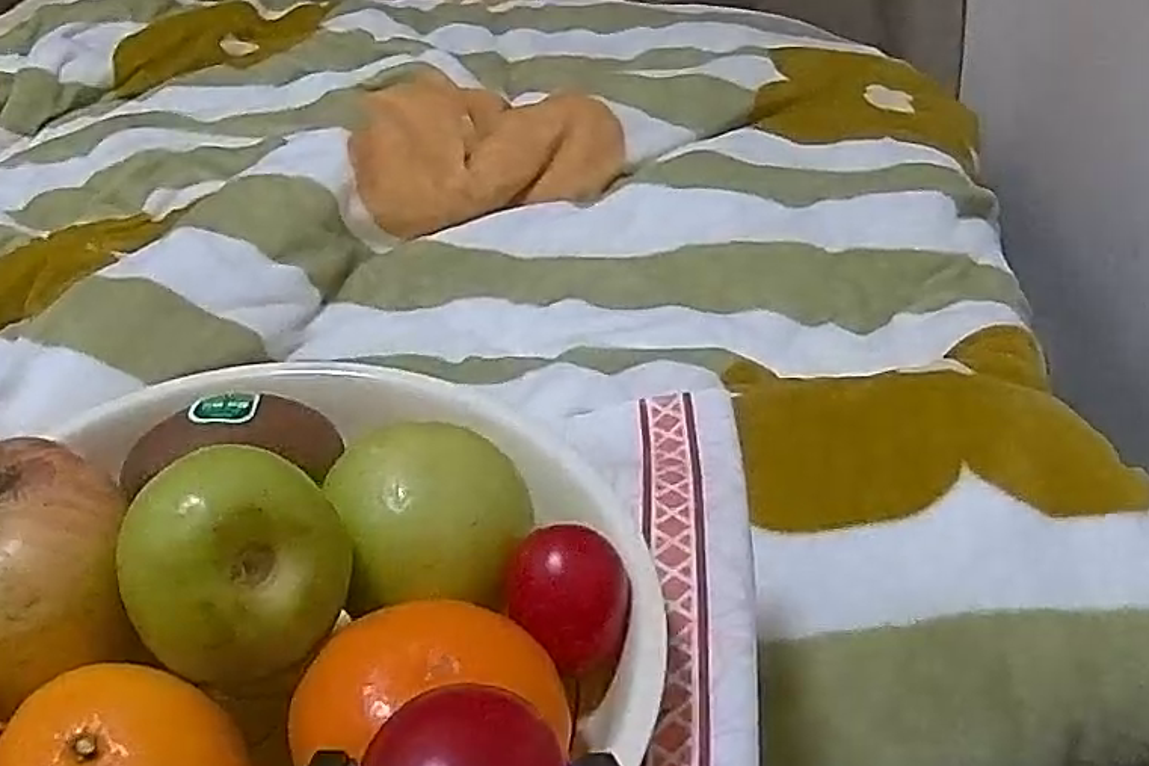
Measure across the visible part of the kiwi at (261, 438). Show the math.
Real size: about 5.8 cm
Edge pixels: (131, 448), (338, 433)
Size in pixels = sqrt((338 - 131)^2 + (448 - 433)^2) = 208 px
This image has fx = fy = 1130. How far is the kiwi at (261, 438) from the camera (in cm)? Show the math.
Distance = focal length * real size / size in pixels = 1130 * 5.8 / 208 = 31.5 cm
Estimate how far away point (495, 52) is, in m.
1.050
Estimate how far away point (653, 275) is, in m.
0.745
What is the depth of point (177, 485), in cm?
23.6
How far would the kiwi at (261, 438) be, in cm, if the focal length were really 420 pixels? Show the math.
Distance = focal length * real size / size in pixels = 420 * 5.8 / 208 = 11.7 cm
